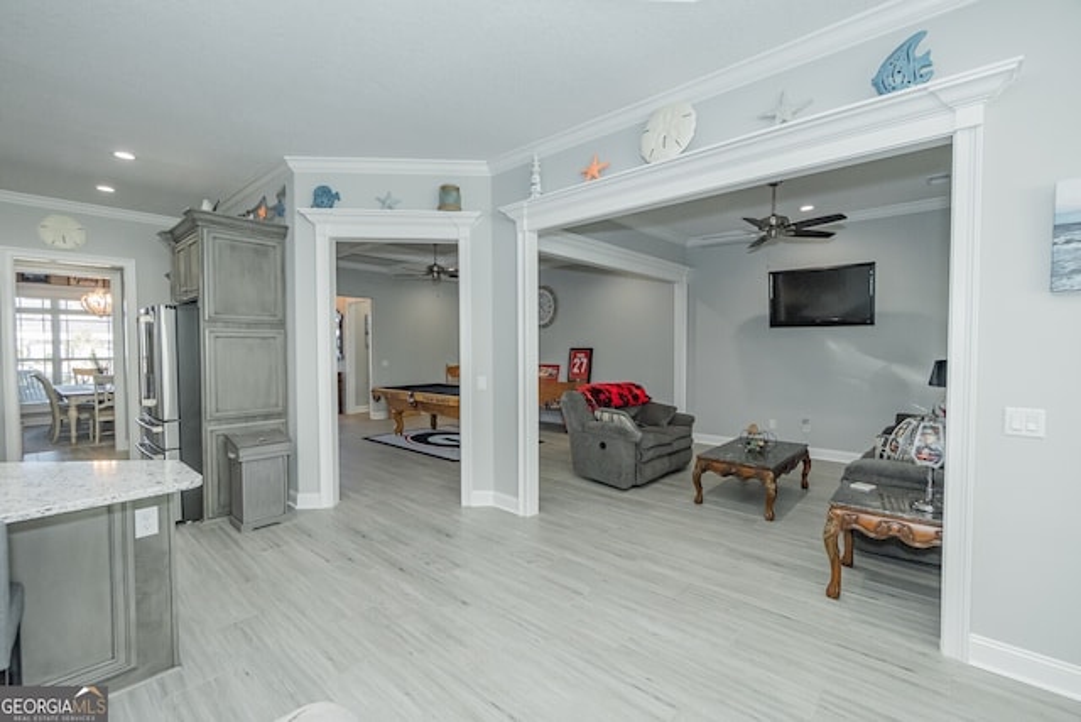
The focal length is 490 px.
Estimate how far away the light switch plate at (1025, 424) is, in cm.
199.0
